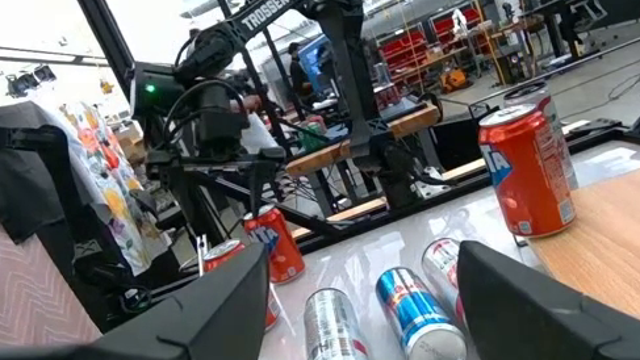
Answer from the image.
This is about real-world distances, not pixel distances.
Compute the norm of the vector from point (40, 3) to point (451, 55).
146.6 inches or so.
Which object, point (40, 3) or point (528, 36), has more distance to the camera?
Farther: point (528, 36)
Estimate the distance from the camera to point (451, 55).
176.1 inches.
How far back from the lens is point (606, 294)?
The depth is 11.8 inches.
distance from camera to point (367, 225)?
Depth: 30.7 inches.
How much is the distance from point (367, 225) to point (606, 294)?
They're about 19.5 inches apart.
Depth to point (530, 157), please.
That's 15.6 inches.
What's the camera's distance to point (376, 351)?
About 16.6 inches from the camera.
